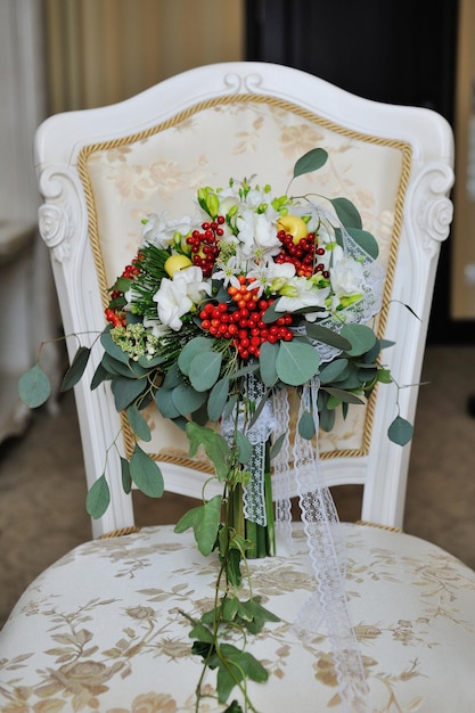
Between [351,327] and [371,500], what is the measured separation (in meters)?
0.38

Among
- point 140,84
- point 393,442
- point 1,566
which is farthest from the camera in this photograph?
point 140,84

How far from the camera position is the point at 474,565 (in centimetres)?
218

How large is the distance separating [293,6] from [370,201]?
3.64 m

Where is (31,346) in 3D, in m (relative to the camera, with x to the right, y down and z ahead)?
(-0.81, -0.04, 3.59)

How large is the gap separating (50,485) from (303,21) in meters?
2.90

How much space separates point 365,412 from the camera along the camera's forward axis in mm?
1283

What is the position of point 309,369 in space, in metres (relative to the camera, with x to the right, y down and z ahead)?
(0.07, 0.01, 0.94)

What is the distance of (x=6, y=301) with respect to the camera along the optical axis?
3.47 metres

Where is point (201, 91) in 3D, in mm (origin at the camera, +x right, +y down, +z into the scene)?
(-51, -369, 1273)

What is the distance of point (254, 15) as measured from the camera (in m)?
4.60

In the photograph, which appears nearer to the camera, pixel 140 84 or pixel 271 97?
pixel 271 97

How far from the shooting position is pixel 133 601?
100 centimetres

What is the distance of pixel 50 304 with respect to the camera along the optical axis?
12.1 ft

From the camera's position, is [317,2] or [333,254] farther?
[317,2]

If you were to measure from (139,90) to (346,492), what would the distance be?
240cm

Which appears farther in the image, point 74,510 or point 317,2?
point 317,2

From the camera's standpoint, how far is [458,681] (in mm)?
890

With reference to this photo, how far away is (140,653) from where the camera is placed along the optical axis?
0.91 meters

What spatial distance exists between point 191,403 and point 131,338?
0.33 feet

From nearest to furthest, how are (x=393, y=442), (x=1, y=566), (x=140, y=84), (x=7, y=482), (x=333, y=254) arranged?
(x=333, y=254)
(x=393, y=442)
(x=1, y=566)
(x=7, y=482)
(x=140, y=84)

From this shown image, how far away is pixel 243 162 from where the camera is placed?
128cm

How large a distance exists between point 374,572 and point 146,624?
10.9 inches
